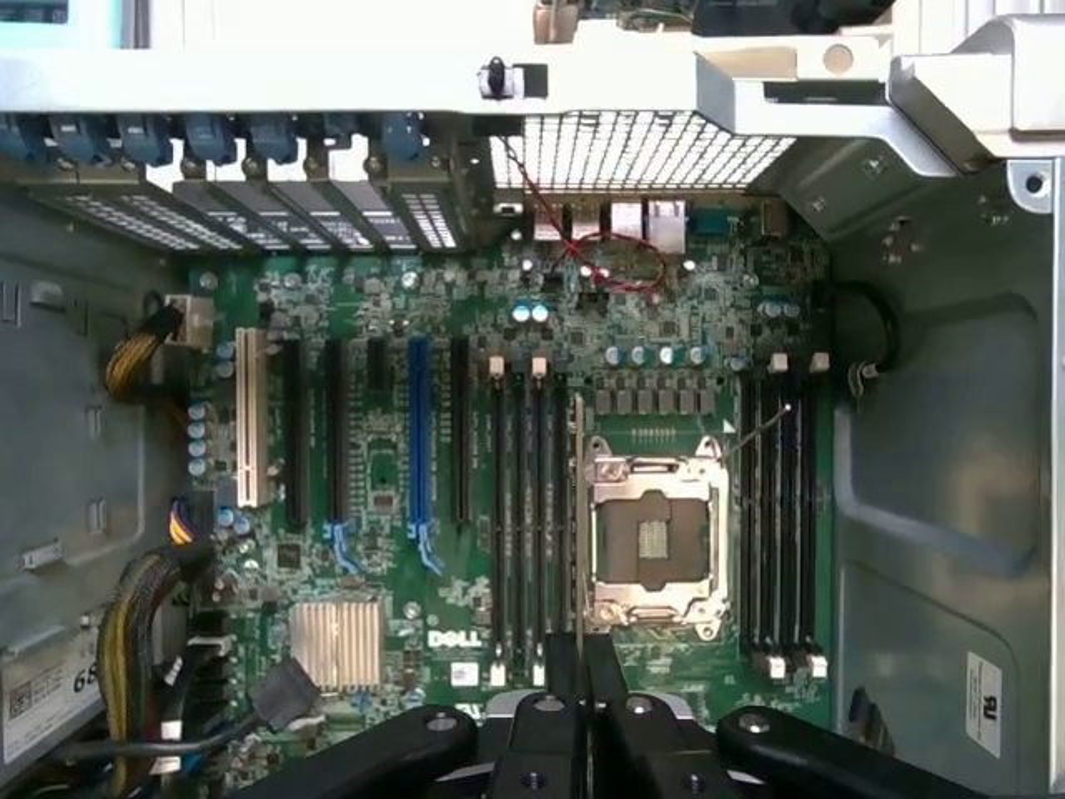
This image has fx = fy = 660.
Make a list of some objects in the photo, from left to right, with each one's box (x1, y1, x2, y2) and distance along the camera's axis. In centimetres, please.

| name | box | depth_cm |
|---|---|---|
| black yellow cable bundle | [97, 539, 213, 799] | 24.6 |
| black yellow cable bundle | [103, 305, 183, 401] | 26.0 |
| green computer motherboard | [190, 203, 832, 786] | 31.5 |
| white expansion slot | [235, 328, 270, 508] | 31.4 |
| black cable connector | [250, 658, 320, 732] | 27.4 |
| black memory slot | [281, 341, 310, 533] | 32.5 |
| black memory slot | [323, 340, 349, 523] | 32.2 |
| blue expansion slot | [408, 336, 443, 574] | 32.2 |
| black memory slot | [449, 336, 473, 526] | 32.4 |
| black memory slot | [489, 380, 508, 649] | 32.8 |
| black memory slot | [511, 371, 528, 671] | 32.8 |
| black memory slot | [531, 378, 549, 648] | 32.9 |
| black memory slot | [551, 373, 572, 631] | 33.0 |
| silver CPU socket | [584, 436, 729, 641] | 33.1 |
| black memory slot | [739, 375, 760, 656] | 33.0 |
| black memory slot | [757, 380, 779, 654] | 32.9 |
| black memory slot | [777, 375, 800, 653] | 32.9 |
| black memory slot | [799, 378, 819, 644] | 33.0 |

